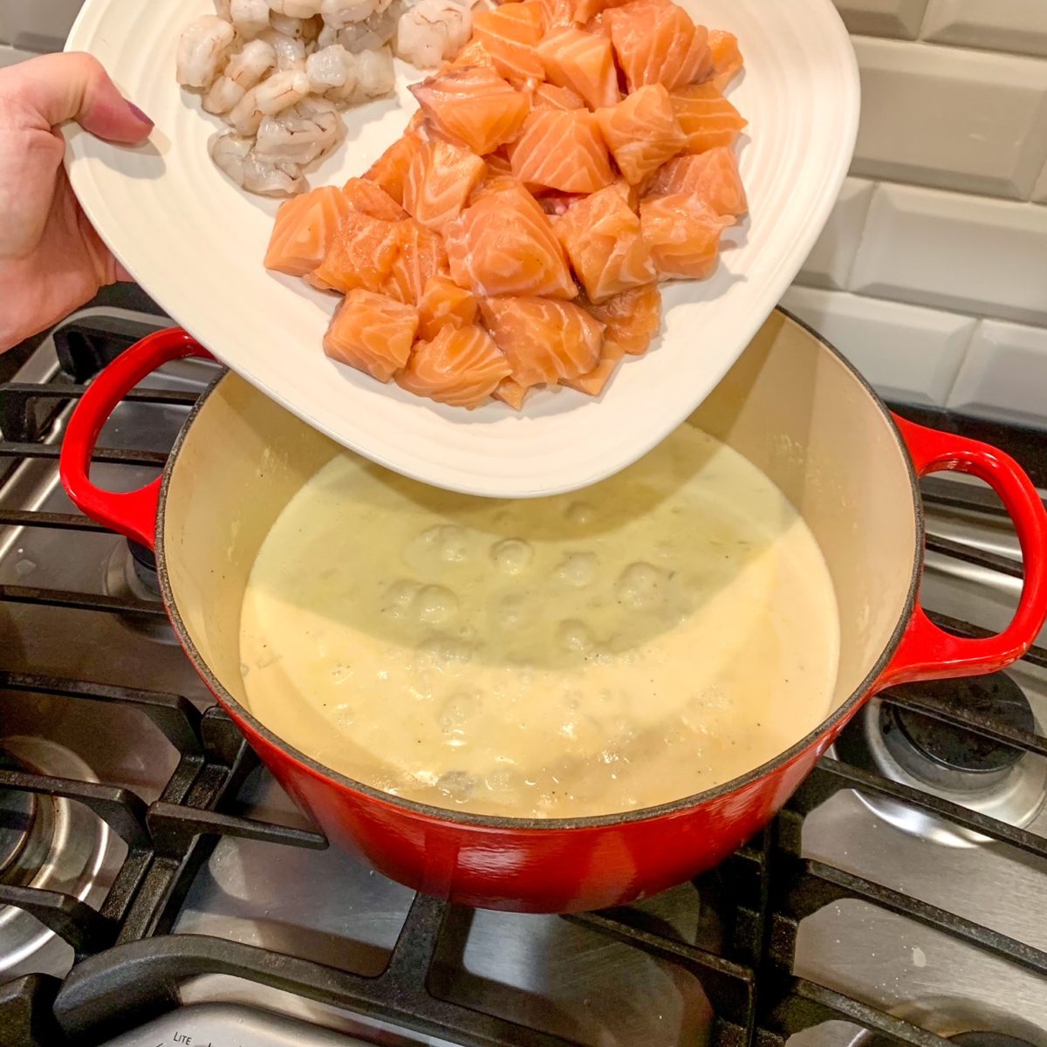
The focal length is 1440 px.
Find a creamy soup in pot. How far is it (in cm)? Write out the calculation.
Pixel: (543, 634)
Opposite edges: (241, 643), (836, 626)
Size in the image = sqrt((836 - 241)**2 + (643 - 626)**2) = 595 px
True size ~ 22.5 cm
Depth = focal length * true size / size in the image = 1440 * 22.5 / 595 = 54.5 cm
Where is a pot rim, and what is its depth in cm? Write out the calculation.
Pixel: (591, 818)
Opposite edges: (208, 687), (899, 640)
Size in the image = sqrt((899 - 208)**2 + (687 - 640)**2) = 693 px
True size ~ 20.0 cm
Depth = focal length * true size / size in the image = 1440 * 20.0 / 693 = 41.6 cm
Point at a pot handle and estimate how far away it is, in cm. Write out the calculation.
Pixel: (90, 424)
Opposite edges: (99, 520), (142, 338)
Size in the image = sqrt((142 - 99)**2 + (520 - 338)**2) = 187 px
True size ~ 6.4 cm
Depth = focal length * true size / size in the image = 1440 * 6.4 / 187 = 49.3 cm
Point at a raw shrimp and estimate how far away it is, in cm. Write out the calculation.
Pixel: (253, 167)
Opposite edges: (208, 143), (300, 192)
Size in the image = sqrt((300 - 208)**2 + (192 - 143)**2) = 104 px
True size ~ 3.7 cm
Depth = focal length * true size / size in the image = 1440 * 3.7 / 104 = 51.2 cm
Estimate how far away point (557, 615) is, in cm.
54.8
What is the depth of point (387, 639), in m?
0.542
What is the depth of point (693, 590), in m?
0.557
